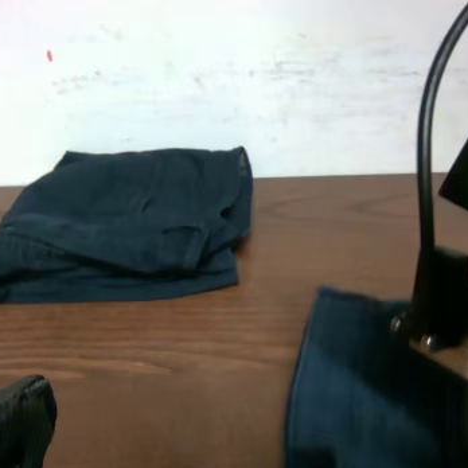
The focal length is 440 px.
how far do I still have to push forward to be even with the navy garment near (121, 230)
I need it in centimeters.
27.5 cm
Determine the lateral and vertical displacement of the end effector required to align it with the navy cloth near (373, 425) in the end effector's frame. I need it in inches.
2.7 in right / 5.8 in down
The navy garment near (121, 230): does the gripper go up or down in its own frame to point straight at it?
down
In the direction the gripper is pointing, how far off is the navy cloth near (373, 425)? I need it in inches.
4.8 in
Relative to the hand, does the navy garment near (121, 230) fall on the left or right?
left
